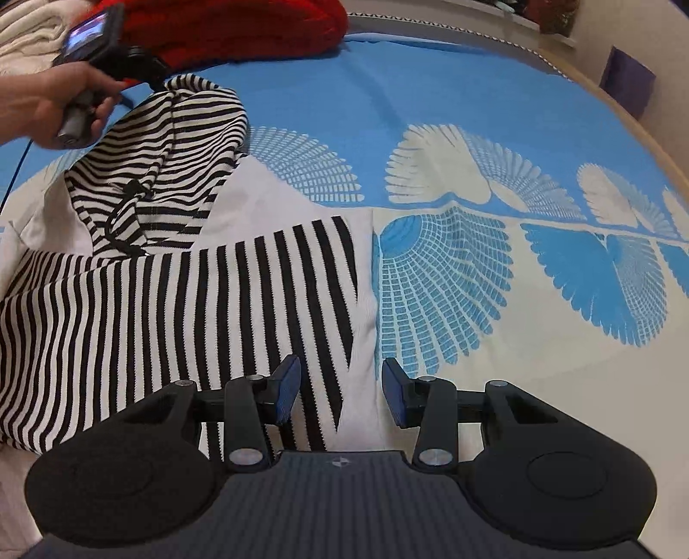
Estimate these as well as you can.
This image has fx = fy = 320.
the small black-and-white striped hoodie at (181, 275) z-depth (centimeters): 24.1
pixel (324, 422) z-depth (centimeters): 18.2
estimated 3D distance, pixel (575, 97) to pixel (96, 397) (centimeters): 113.5
